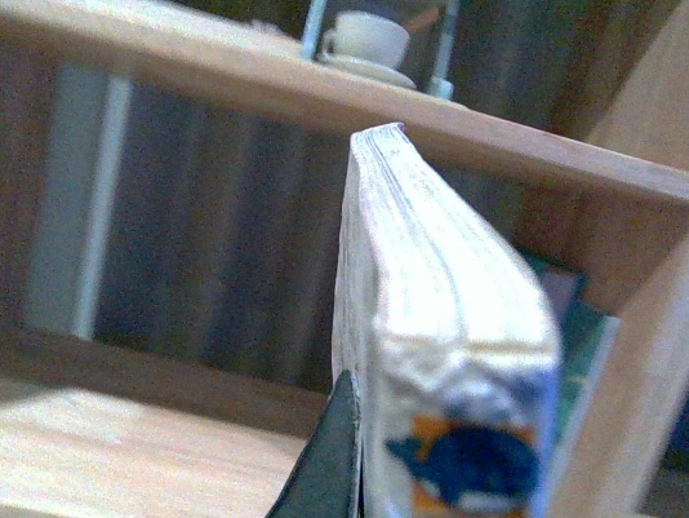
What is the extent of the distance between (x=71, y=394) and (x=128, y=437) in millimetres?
92

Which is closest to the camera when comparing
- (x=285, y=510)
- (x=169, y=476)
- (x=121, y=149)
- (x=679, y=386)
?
(x=285, y=510)

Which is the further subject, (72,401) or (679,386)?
(72,401)

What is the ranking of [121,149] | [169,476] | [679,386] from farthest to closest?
[121,149] > [169,476] > [679,386]

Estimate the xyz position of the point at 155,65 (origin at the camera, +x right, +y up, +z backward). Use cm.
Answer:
(-12.7, 13.0, -34.8)

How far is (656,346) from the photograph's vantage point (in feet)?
1.174

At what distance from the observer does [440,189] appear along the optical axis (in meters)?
0.094

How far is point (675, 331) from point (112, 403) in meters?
0.500

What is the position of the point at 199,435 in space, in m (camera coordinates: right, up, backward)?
(-0.144, -0.176, -0.499)

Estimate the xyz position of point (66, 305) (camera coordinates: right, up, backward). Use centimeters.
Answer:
(-39.9, -6.7, -72.2)

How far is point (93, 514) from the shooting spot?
35.8 centimetres

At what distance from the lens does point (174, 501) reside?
39.5 centimetres

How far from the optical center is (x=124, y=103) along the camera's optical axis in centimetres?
69.0

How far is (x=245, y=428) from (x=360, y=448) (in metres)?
0.500

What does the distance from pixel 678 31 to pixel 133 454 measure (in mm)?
572

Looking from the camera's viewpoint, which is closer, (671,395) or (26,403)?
(671,395)

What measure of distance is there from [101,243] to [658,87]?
678 millimetres

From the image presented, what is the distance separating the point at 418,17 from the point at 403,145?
0.336 metres

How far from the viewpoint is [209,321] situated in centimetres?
74.9

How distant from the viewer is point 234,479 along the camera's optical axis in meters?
0.444

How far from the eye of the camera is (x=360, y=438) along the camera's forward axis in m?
0.076

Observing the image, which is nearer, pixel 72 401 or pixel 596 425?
pixel 596 425

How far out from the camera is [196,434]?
0.501 meters
